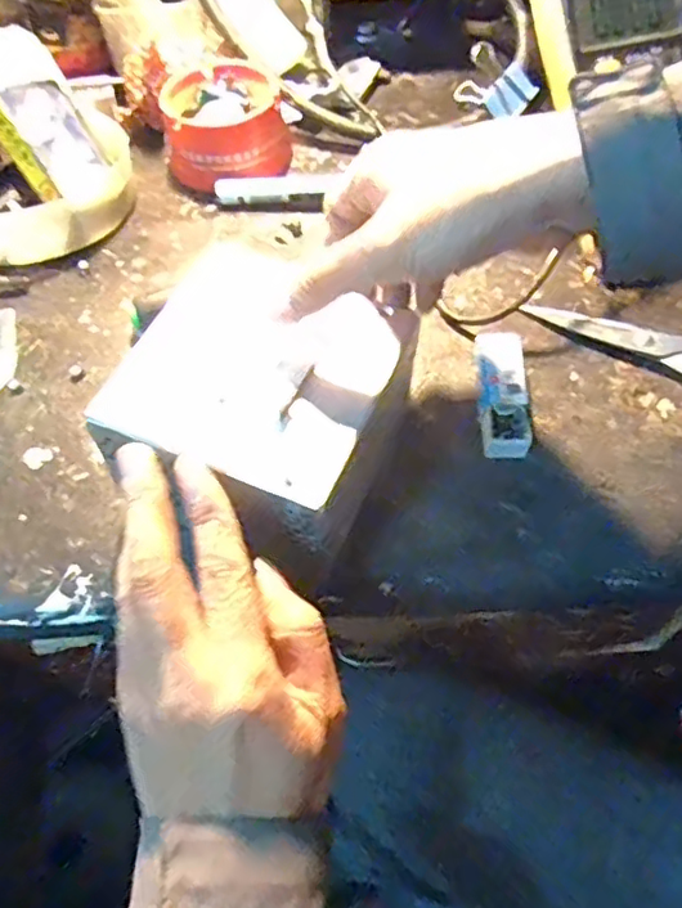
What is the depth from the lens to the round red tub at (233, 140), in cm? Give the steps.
Edges: (166, 159), (287, 125)
True size across the line of sight ≈ 8.6 cm
Apparent size = √((287 − 166)² + (159 − 125)²) = 126 px
Focal length ≈ 720 px
Distance from the camera = focal length × true size / apparent size = 720 × 8.6 / 126 = 49.1 cm
